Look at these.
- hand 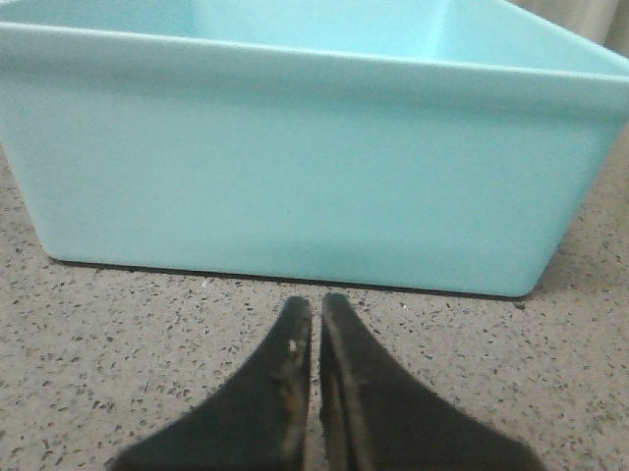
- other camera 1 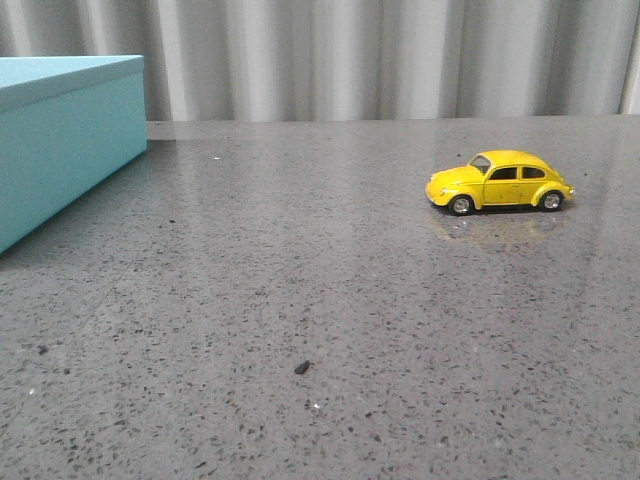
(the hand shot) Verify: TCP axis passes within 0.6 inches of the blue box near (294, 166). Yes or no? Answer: no
